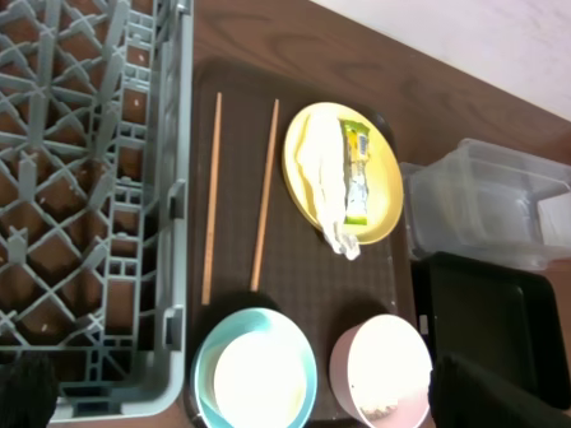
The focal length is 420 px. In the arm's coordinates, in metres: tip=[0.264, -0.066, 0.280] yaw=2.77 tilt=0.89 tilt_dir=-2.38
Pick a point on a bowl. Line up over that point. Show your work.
Bowl: pixel (380, 367)
Spot straight below the gripper: (74, 368)
Gap right in the picture ≈ 0.317 m
Gap up in the picture ≈ 0.003 m
Picture right, in the arm's axes = (cos(yaw), sin(yaw)) = (cos(2.77), sin(2.77)) = (-0.932, 0.363)
Picture up, in the arm's axes = (-sin(yaw), cos(yaw)) = (-0.363, -0.932)
Move = gap right · picture right + gap up · picture up = 0.317 · (-0.932, 0.363) + 0.003 · (-0.363, -0.932) = (-0.297, 0.112) m
New position = tip + move = (0.264, -0.066) + (-0.297, 0.112) = (-0.033, 0.046) m
Length of the move = √((-0.297)² + 0.112²) = 0.317 m
Lined up to begin with (within 0.02 m)? 0.317 ≥ 0.02, so no
